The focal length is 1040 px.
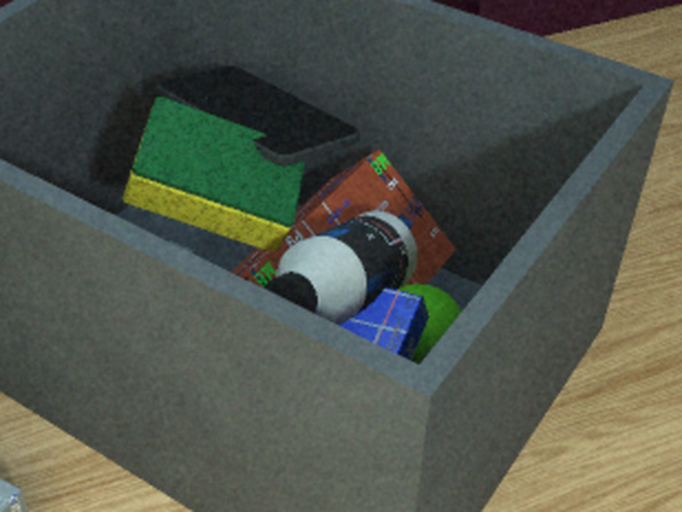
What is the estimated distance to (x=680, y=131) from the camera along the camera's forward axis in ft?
3.204

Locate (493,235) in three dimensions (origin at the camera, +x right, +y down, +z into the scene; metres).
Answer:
(0.113, -0.016, 0.776)

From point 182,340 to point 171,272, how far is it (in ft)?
0.160

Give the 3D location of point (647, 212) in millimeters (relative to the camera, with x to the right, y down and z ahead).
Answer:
(259, -36, 889)

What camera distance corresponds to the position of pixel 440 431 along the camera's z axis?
49.0 centimetres

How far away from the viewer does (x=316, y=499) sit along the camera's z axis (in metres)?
0.559

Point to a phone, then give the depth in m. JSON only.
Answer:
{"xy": [263, 113], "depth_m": 0.717}

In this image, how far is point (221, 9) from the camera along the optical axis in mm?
799

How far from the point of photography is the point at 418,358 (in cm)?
66.5

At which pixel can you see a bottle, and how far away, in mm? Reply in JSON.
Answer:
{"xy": [347, 265], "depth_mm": 602}

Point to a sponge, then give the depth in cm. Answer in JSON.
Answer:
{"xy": [212, 177], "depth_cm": 64.7}

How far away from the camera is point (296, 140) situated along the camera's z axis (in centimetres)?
68.3

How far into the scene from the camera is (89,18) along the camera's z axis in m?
0.744

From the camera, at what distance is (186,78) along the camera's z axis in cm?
76.4
